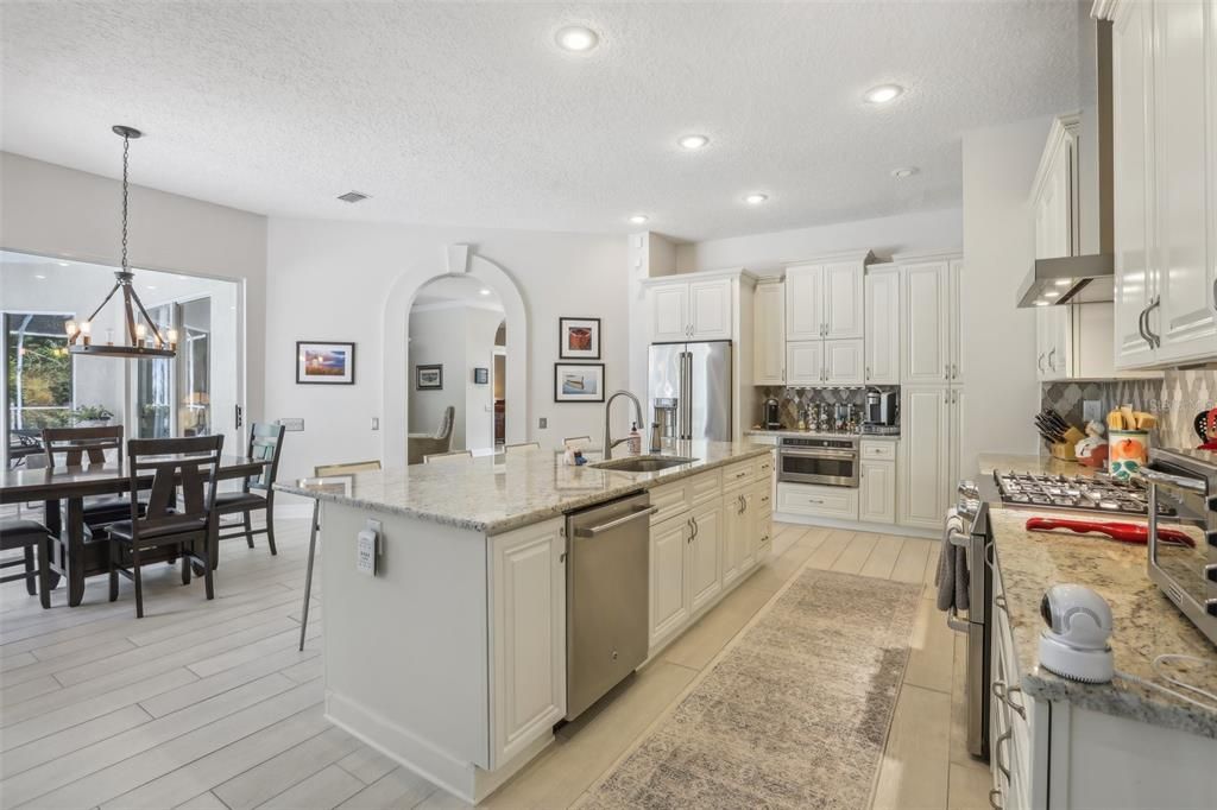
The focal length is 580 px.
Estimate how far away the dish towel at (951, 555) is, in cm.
206.6
